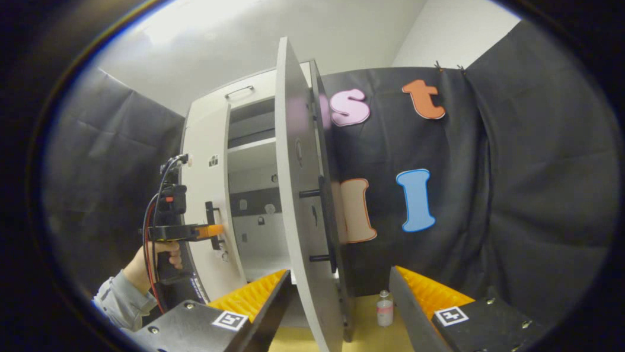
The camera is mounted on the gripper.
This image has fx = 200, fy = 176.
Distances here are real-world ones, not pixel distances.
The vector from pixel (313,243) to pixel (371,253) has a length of 64.8 centimeters.
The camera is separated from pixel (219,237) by 47.8 centimeters.
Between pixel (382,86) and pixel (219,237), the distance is 106.0 centimeters.
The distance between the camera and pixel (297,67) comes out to 35.6 centimeters.
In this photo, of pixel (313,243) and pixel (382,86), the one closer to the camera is pixel (313,243).
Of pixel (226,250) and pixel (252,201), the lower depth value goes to pixel (226,250).
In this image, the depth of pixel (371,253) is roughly 78.6 centimeters.
